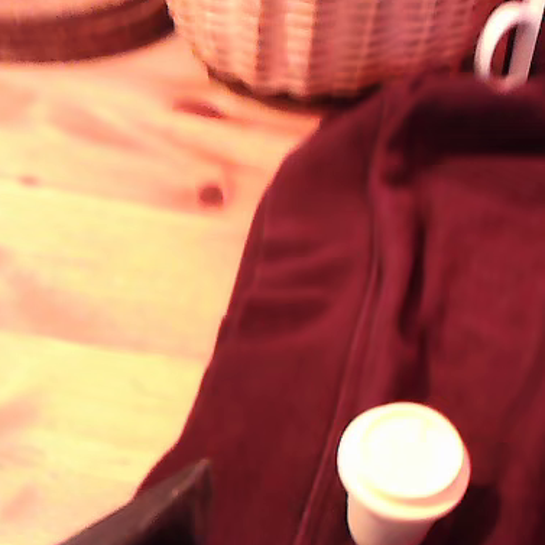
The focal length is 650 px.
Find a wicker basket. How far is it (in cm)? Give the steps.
Position in the image: (304, 38)
Edge pixels: (185, 39), (476, 39)
Span in pixels = 476 - 185 = 291 px
True span: about 18.0 cm
Depth = focal length * true span / span in pixels = 650 * 18.0 / 291 = 40.2 cm
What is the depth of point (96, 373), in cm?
24.7
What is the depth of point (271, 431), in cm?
23.1
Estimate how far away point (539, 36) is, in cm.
38.9
